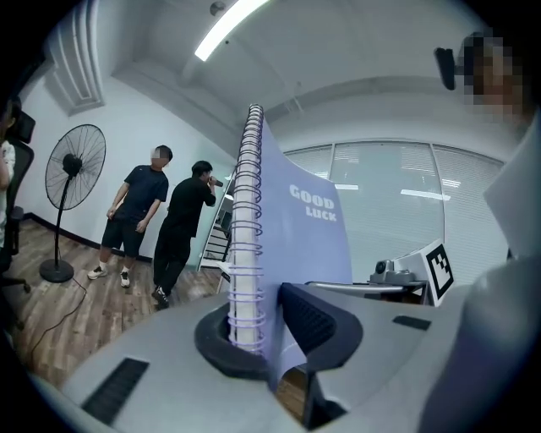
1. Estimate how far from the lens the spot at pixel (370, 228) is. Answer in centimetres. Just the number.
85.1
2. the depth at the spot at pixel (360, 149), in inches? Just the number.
42.7
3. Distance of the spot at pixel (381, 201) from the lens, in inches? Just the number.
33.5
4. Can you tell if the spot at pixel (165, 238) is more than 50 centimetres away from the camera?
Yes.
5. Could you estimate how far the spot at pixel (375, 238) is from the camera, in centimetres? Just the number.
80.6
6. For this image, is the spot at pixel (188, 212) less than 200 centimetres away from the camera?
Yes.
